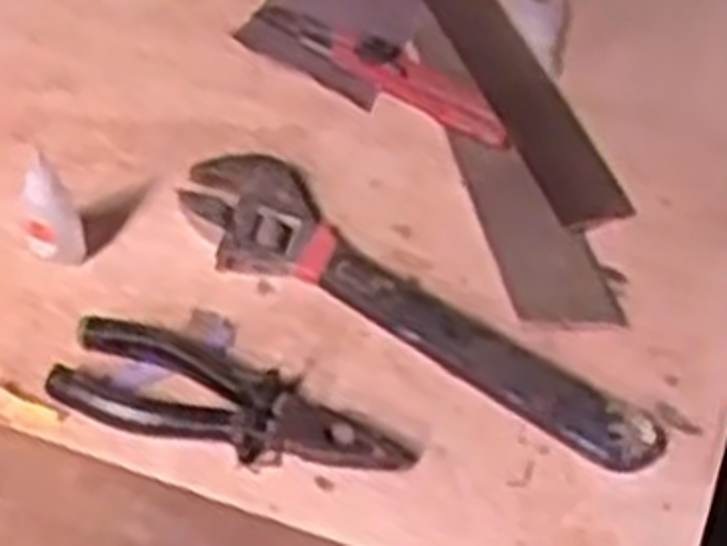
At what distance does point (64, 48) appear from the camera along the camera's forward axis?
0.903 meters

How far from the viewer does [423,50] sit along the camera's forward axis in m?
0.917

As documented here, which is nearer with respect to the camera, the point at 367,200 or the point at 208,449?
the point at 208,449

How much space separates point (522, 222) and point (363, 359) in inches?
4.92

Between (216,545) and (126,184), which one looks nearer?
(216,545)

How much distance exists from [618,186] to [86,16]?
344mm

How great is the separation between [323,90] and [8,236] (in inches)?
8.09

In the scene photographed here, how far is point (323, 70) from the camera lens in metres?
0.898

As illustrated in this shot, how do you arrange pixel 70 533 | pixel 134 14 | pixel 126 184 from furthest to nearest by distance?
1. pixel 134 14
2. pixel 126 184
3. pixel 70 533

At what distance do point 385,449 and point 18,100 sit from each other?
330 millimetres

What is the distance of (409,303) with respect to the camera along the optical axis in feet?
2.598

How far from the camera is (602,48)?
917 millimetres

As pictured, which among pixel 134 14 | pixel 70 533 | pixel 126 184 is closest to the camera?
pixel 70 533

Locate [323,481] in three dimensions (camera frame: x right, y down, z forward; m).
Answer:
(-0.019, 0.100, 0.718)

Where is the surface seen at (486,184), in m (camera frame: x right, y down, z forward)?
(0.070, -0.051, 0.842)

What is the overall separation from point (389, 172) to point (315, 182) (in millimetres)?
44

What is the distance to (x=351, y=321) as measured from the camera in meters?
0.781

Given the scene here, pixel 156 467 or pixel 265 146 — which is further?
pixel 265 146

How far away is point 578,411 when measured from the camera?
0.737 meters

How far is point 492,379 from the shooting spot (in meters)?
0.763

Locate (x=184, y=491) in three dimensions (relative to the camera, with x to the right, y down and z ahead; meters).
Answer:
(-0.085, 0.104, 0.714)

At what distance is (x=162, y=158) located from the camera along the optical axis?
33.77 inches

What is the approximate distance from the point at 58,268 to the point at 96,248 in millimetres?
22
